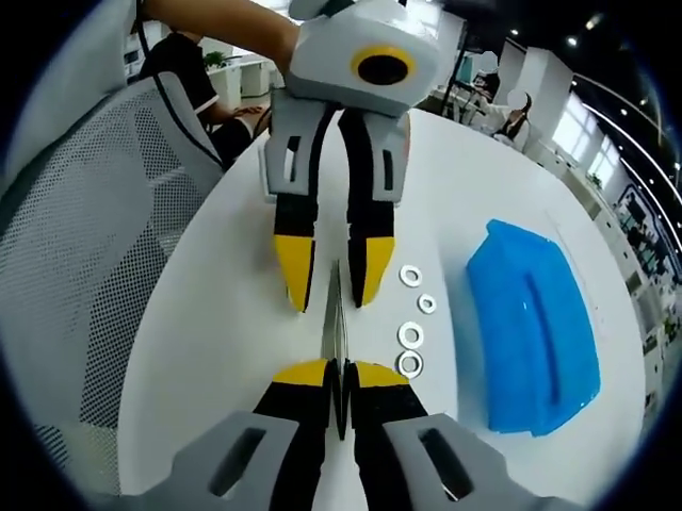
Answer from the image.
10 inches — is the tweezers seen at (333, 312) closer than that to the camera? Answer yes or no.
Yes
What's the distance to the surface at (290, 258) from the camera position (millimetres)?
121 millimetres
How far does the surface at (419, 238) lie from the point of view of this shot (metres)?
0.204 metres
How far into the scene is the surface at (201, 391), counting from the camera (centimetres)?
10.1 centimetres
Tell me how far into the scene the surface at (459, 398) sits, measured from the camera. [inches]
4.7 inches
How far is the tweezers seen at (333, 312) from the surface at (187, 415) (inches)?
4.9 inches
